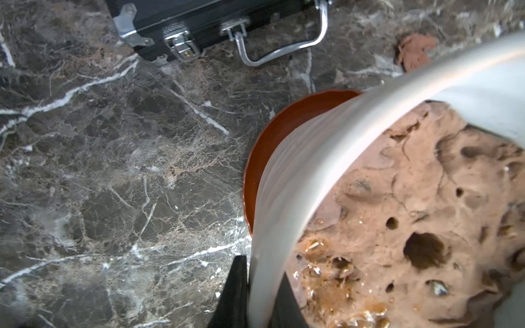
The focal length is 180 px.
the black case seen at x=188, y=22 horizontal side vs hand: left
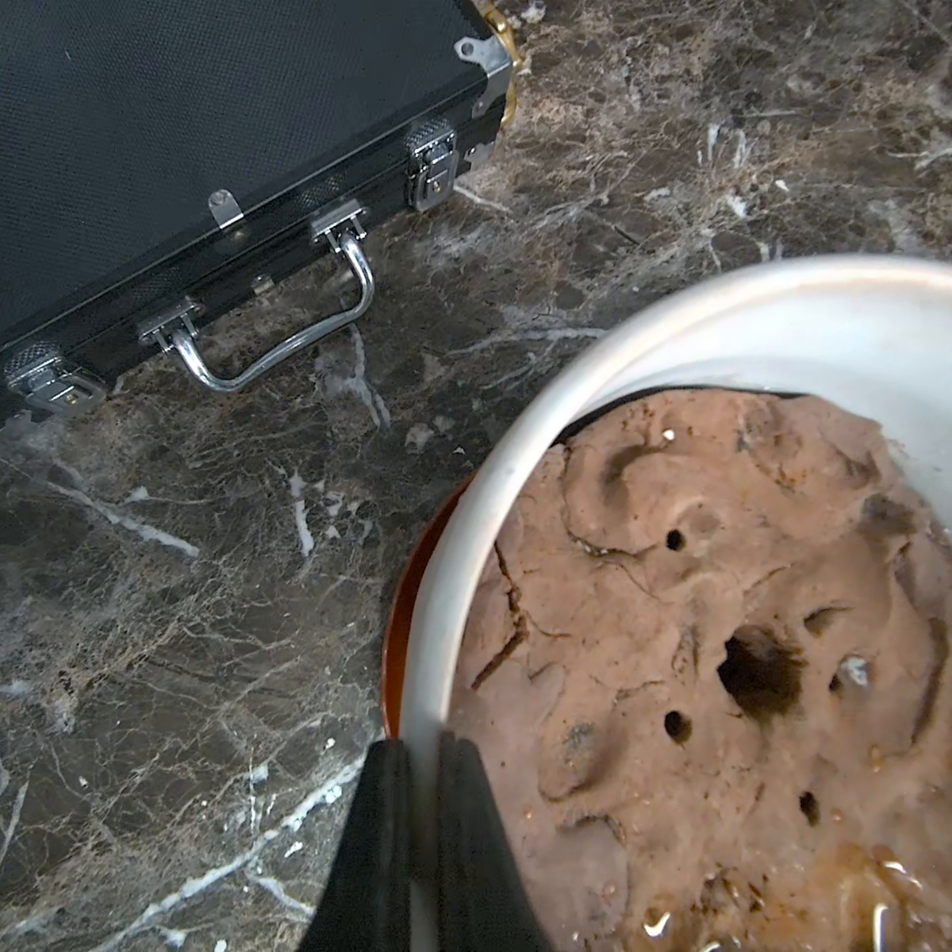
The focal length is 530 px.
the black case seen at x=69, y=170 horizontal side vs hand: left
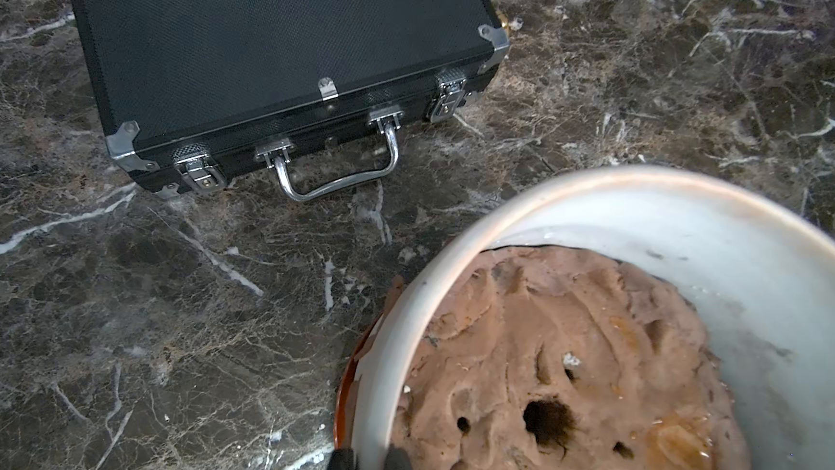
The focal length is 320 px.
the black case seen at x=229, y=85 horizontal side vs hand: left
